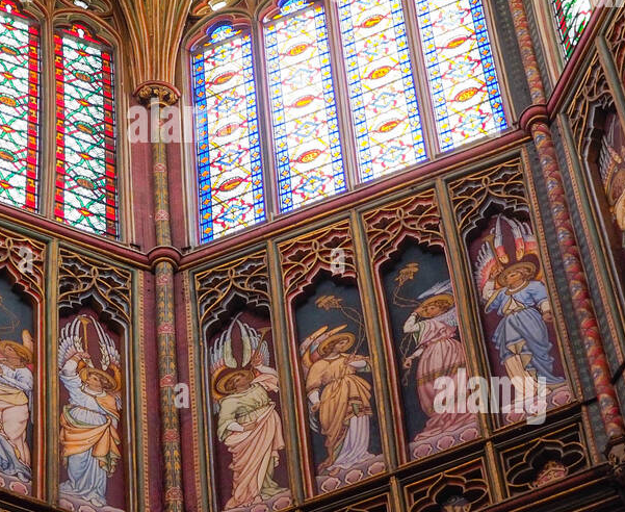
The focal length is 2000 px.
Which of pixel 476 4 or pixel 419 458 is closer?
pixel 419 458

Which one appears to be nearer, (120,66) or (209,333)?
(209,333)

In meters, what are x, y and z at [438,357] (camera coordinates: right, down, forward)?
(1.24, 1.00, 19.97)

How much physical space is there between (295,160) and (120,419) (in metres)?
4.35

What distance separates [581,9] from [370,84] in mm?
2963

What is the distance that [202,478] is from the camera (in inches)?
779

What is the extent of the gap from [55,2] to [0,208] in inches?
194

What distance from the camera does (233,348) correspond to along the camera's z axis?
21.1 meters

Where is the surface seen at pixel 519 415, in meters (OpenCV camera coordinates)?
(1.93, 1.49, 18.93)

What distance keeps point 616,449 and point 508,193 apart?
161 inches

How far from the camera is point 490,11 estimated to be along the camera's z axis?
23.5 metres

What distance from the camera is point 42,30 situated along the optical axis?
25035mm

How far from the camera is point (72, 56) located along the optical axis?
2493cm

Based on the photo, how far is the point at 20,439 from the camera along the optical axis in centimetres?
1943

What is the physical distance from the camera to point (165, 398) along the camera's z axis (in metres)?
20.6

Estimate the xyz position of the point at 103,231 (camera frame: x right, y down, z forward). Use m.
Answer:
(-2.37, -0.27, 22.59)

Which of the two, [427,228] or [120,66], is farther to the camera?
[120,66]

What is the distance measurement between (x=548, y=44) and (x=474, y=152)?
5.34 feet

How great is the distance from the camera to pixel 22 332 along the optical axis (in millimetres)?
20523

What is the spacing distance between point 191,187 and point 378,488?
5.71 metres

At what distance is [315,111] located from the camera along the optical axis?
23.7 meters
